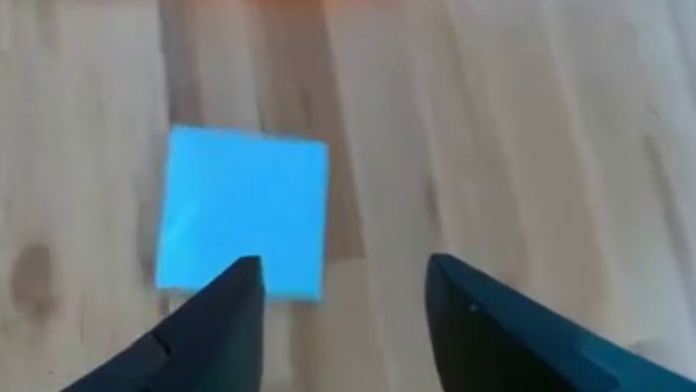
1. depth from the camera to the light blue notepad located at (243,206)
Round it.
11 inches
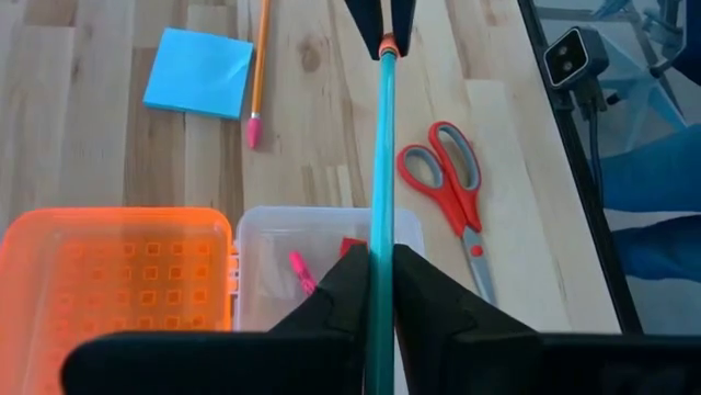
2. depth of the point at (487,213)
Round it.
13 inches
